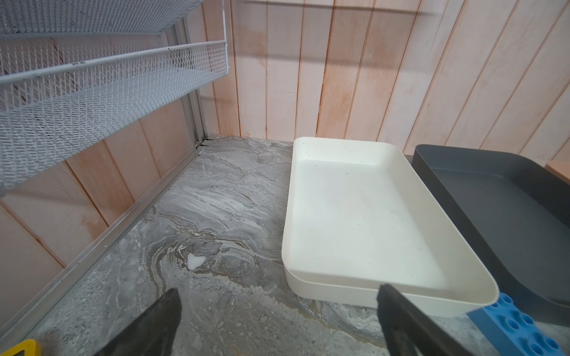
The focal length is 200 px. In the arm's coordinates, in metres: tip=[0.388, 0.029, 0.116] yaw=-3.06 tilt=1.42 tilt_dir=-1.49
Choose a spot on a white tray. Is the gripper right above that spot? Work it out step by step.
White tray: pixel (371, 231)
Going straight down, the gripper lands: below the picture
Gap right in the picture ~ 0.123 m
Gap up in the picture ~ 0.128 m
Picture right, in the arm's axes = (cos(yaw), sin(yaw)) = (cos(-3.06), sin(-3.06)) = (-0.997, -0.082)
Picture up, in the arm's axes = (-sin(yaw), cos(yaw)) = (0.082, -0.997)
Move = gap right * picture right + gap up * picture up = 0.123 * (-0.997, -0.082) + 0.128 * (0.082, -0.997) = (-0.112, -0.138) m
New position = tip + move = (0.388, 0.029) + (-0.112, -0.138) = (0.276, -0.109) m
Distance to move = sqrt((-0.112)**2 + (-0.138)**2) = 0.178 m
Lined up (within 0.02 m)? 0.178 >= 0.02, so no
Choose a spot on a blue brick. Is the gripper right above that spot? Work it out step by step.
Blue brick: pixel (505, 325)
Going straight down, the gripper lands: below the picture
Gap right in the picture ~ 0.195 m
Gap up in the picture ~ 0.023 m
Picture right, in the arm's axes = (cos(yaw), sin(yaw)) = (cos(-3.06), sin(-3.06)) = (-0.997, -0.082)
Picture up, in the arm's axes = (-sin(yaw), cos(yaw)) = (0.082, -0.997)
Move = gap right * picture right + gap up * picture up = 0.195 * (-0.997, -0.082) + 0.023 * (0.082, -0.997) = (-0.193, -0.039) m
New position = tip + move = (0.388, 0.029) + (-0.193, -0.039) = (0.195, -0.010) m
Distance to move = sqrt((-0.193)**2 + (-0.039)**2) = 0.197 m
Lined up (within 0.02 m)? 0.197 >= 0.02, so no
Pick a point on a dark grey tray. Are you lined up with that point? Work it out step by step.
Dark grey tray: pixel (505, 202)
Going straight down, the gripper lands: below the picture
Gap right in the picture ~ 0.360 m
Gap up in the picture ~ 0.189 m
Picture right, in the arm's axes = (cos(yaw), sin(yaw)) = (cos(-3.06), sin(-3.06)) = (-0.997, -0.082)
Picture up, in the arm's axes = (-sin(yaw), cos(yaw)) = (0.082, -0.997)
Move = gap right * picture right + gap up * picture up = 0.360 * (-0.997, -0.082) + 0.189 * (0.082, -0.997) = (-0.343, -0.218) m
New position = tip + move = (0.388, 0.029) + (-0.343, -0.218) = (0.045, -0.189) m
Distance to move = sqrt((-0.343)**2 + (-0.218)**2) = 0.406 m
Lined up (within 0.02 m)? 0.406 >= 0.02, so no
